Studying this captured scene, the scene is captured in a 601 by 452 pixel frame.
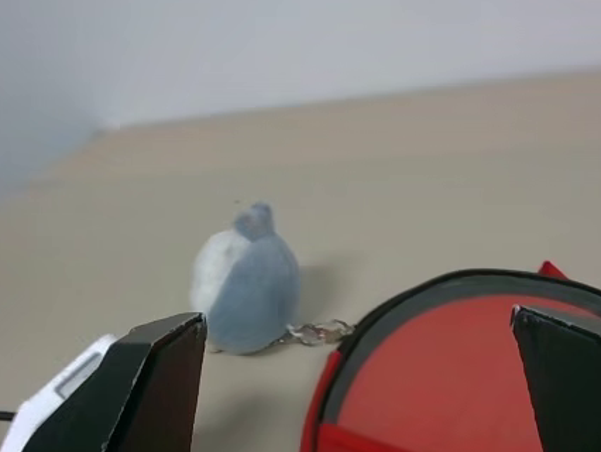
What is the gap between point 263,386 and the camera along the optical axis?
0.965 feet

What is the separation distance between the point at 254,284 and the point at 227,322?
0.083ft

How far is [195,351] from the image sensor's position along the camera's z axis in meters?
0.095

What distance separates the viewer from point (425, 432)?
242 mm

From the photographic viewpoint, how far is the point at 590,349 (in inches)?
3.01

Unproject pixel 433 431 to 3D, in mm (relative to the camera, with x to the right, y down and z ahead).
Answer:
(59, 91, 241)

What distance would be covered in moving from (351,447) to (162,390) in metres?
0.182

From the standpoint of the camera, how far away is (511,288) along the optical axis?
0.967ft

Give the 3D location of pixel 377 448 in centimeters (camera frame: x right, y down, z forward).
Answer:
(3.3, 9.6, 23.3)

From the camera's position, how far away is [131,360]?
73 mm

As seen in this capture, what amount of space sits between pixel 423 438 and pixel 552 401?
0.167 m

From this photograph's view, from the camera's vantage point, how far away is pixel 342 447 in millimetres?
238

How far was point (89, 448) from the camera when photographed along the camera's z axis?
5.9 centimetres

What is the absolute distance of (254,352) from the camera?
0.315 meters

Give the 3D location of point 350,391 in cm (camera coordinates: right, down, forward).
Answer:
(2.4, 8.1, 26.8)

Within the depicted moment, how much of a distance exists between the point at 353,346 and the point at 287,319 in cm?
4.4

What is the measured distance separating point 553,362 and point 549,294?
216 millimetres
